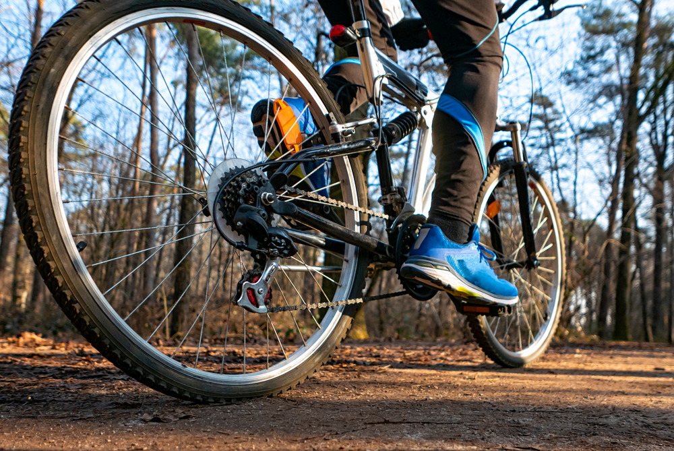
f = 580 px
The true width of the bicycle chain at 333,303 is 0.7 cm.
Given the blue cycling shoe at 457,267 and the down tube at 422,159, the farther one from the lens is the down tube.
